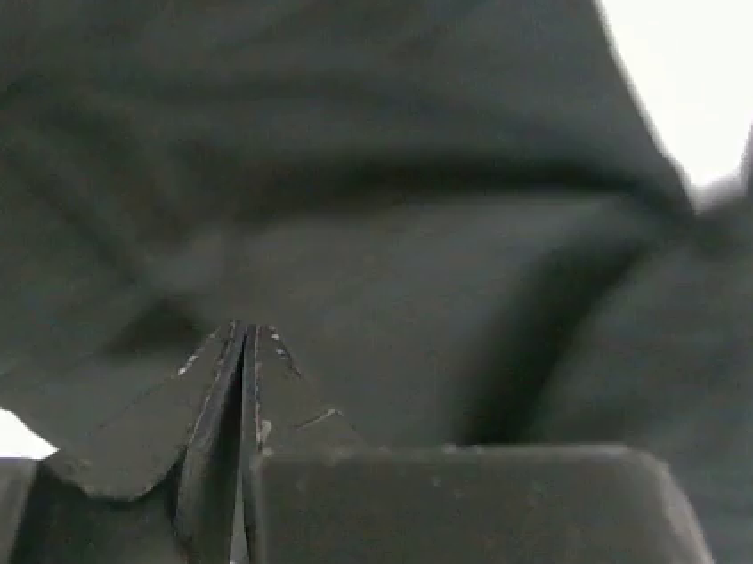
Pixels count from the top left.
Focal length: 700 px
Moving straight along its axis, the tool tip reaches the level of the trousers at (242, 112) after 0.07 meters.
